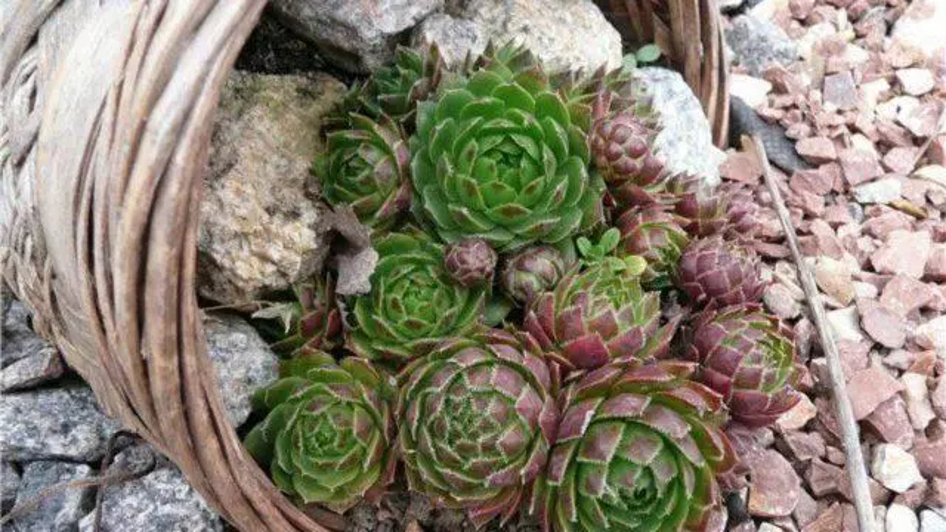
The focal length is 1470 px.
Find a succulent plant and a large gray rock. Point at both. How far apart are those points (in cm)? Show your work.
Succulent plant: at (503, 158), depth ≈ 63.5 cm
Large gray rock: at (263, 186), depth ≈ 64.6 cm
Offset across the image ≈ 10.6 cm
Depth offset = 64.6 - 63.5 = 1.1 cm
Total distance = √(offset across the image² + depth offset²) = √(10.6² + 1.1²) = 10.7 cm
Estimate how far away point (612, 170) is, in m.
0.66
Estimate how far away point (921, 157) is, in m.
0.83
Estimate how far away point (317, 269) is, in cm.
65.9
